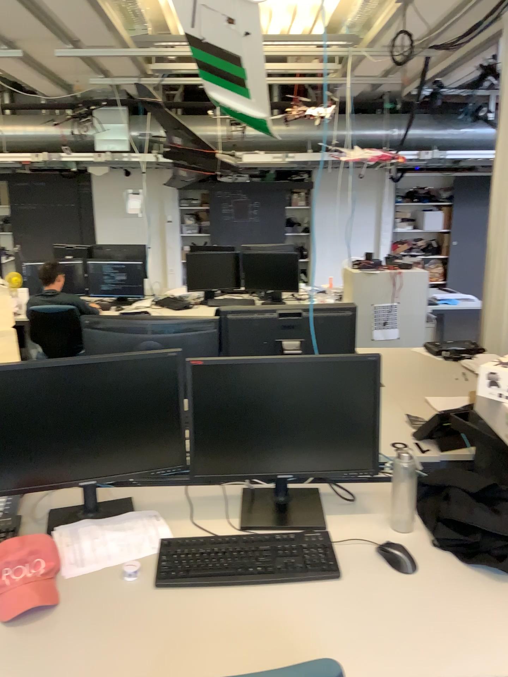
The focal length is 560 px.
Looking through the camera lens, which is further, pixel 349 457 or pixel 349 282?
pixel 349 282

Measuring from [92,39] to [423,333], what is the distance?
3.37 metres

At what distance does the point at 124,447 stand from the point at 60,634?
0.50 meters

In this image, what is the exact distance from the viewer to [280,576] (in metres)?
1.37

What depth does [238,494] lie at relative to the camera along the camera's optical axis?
176 cm

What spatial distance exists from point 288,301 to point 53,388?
112 centimetres

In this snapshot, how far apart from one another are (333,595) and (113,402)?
745 mm

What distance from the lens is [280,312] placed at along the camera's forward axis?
2230mm

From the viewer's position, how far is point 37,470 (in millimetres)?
1519

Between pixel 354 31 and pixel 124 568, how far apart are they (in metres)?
4.18

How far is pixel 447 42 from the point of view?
412 cm

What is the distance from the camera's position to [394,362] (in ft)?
10.6

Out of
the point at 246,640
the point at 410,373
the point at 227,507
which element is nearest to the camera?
the point at 246,640

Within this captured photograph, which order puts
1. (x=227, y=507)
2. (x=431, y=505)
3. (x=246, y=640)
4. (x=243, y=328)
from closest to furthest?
1. (x=246, y=640)
2. (x=431, y=505)
3. (x=227, y=507)
4. (x=243, y=328)

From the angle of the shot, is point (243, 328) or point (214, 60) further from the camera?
point (243, 328)

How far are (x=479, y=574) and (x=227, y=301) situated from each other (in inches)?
53.4

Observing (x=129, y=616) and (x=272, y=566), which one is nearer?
(x=129, y=616)

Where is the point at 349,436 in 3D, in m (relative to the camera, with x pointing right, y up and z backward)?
(0.28, -0.30, -1.63)

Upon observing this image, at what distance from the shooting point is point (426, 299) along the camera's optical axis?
15.3ft

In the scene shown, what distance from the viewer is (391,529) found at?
158cm

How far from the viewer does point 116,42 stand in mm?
4125

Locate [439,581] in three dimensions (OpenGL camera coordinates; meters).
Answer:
(0.45, -0.60, -1.35)

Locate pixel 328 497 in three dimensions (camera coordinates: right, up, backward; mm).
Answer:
(235, -519, -1759)
